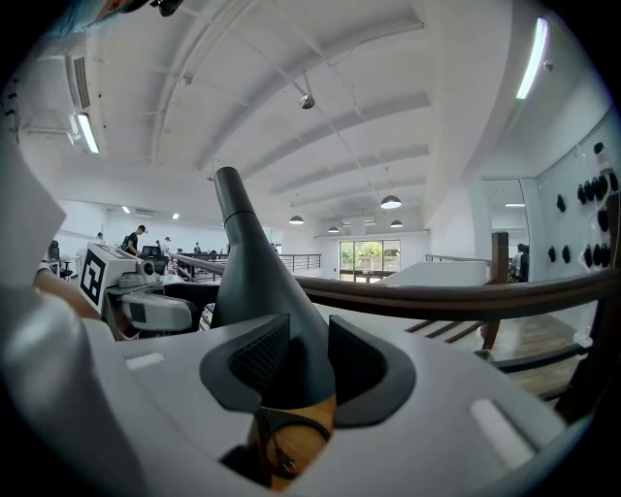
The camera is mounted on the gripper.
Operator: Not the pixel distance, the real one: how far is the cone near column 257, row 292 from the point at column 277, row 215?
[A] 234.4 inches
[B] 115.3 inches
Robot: A
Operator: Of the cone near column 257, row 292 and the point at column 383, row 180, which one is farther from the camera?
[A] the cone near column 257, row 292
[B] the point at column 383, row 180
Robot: B
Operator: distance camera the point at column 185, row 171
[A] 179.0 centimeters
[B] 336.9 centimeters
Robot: B
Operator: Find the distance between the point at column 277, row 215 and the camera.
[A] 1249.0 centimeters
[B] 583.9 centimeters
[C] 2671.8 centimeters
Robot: B
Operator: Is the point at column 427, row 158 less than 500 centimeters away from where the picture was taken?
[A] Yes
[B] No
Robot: A
